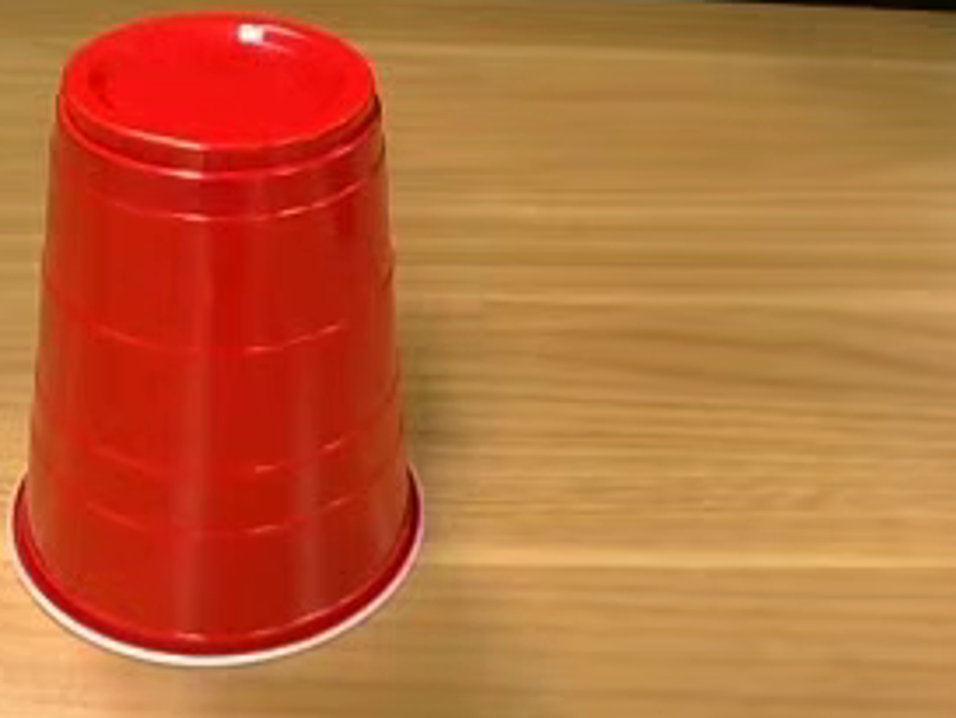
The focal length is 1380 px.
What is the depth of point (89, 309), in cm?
26.0
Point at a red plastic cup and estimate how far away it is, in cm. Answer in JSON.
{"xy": [215, 499], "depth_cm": 27.4}
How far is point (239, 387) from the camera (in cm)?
26.3
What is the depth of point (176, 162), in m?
0.243
